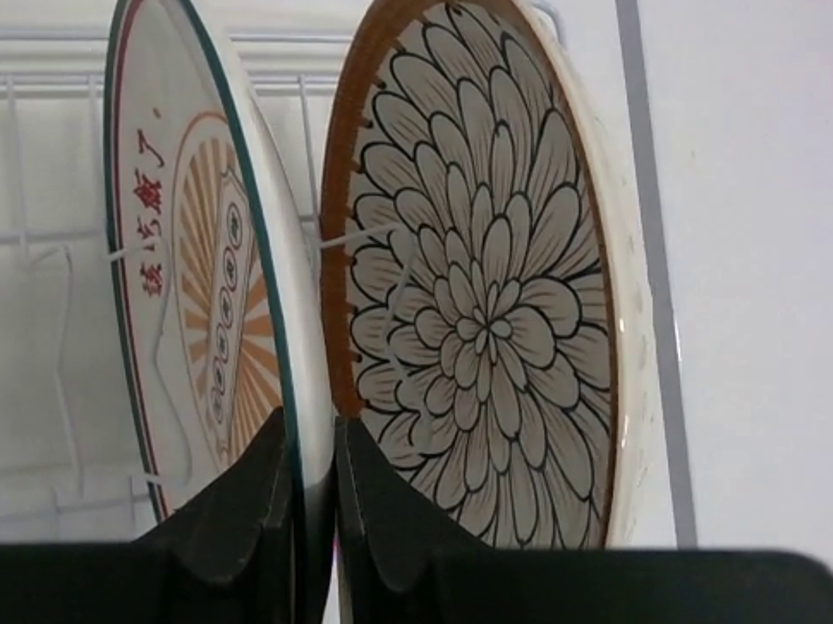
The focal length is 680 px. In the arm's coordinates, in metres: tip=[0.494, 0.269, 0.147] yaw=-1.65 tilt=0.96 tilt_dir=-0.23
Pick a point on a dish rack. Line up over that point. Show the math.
Dish rack: pixel (57, 489)
Where the gripper would land: (236, 413)
Gap right in the picture ≈ -0.075 m
Gap up in the picture ≈ -0.032 m
Picture right, in the arm's axes = (cos(yaw), sin(yaw)) = (cos(-1.65), sin(-1.65)) = (-0.079, -0.997)
Picture up, in the arm's axes = (-sin(yaw), cos(yaw)) = (0.997, -0.079)
Move = gap right * picture right + gap up * picture up = -0.075 * (-0.079, -0.997) + (-0.032) * (0.997, -0.079) = (-0.026, 0.077) m
Target = tip + move = (0.494, 0.269) + (-0.026, 0.077) = (0.468, 0.346) m
Length of the move = sqrt((-0.026)^2 + 0.077^2) = 0.081 m
Lined up to begin with (within 0.02 m)? 0.081 >= 0.02, so no
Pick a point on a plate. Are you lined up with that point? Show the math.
Plate: pixel (485, 291)
Where the gripper would land: (236, 413)
Gap right in the picture ≈ 0.065 m
Gap up in the picture ≈ 0.039 m
Picture right, in the arm's axes = (cos(yaw), sin(yaw)) = (cos(-1.65), sin(-1.65)) = (-0.079, -0.997)
Picture up, in the arm's axes = (-sin(yaw), cos(yaw)) = (0.997, -0.079)
Move = gap right * picture right + gap up * picture up = 0.065 * (-0.079, -0.997) + 0.039 * (0.997, -0.079) = (0.034, -0.068) m
Target = tip + move = (0.494, 0.269) + (0.034, -0.068) = (0.528, 0.201) m
Length of the move = sqrt(0.034^2 + (-0.068)^2) = 0.076 m
Lined up (within 0.02 m)? 0.076 >= 0.02, so no
